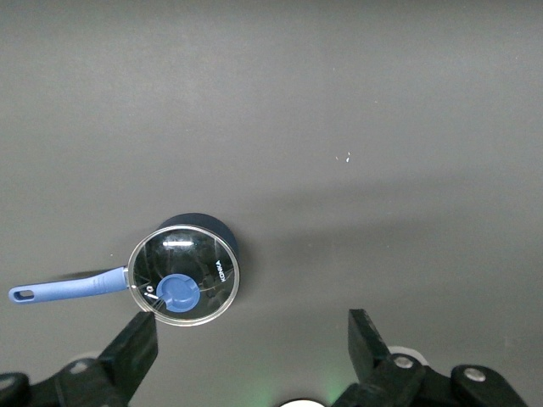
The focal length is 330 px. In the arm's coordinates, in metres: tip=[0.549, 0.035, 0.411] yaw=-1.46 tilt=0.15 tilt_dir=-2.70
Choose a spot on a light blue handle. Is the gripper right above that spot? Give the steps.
Light blue handle: pixel (110, 281)
Spot straight below the gripper: (256, 189)
Offset right in the image ≈ -0.235 m
Offset up in the image ≈ -0.131 m
Image right, in the arm's axes = (cos(yaw), sin(yaw)) = (cos(-1.46), sin(-1.46)) = (0.111, -0.994)
Image up, in the arm's axes = (-sin(yaw), cos(yaw)) = (0.994, 0.111)
Move = offset right · image right + offset up · image up = -0.235 · (0.111, -0.994) + (-0.131) · (0.994, 0.111) = (-0.156, 0.219) m
New position = tip + move = (0.549, 0.035) + (-0.156, 0.219) = (0.393, 0.254) m
Distance to move = √((-0.156)² + 0.219²) = 0.269 m
Lined up (within 0.02 m)? 0.269 ≥ 0.02, so no
